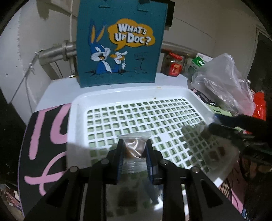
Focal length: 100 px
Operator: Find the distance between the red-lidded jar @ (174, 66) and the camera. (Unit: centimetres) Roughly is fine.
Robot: About 39 cm from the camera.
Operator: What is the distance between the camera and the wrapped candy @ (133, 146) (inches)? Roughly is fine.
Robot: 4 in or so.
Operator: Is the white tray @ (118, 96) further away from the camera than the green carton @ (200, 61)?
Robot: No
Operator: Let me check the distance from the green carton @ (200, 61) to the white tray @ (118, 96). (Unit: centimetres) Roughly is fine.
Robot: About 43 cm, straight-line.
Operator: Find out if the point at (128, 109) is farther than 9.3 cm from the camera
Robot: Yes
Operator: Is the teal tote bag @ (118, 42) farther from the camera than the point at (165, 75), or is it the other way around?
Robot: The point at (165, 75) is more distant.
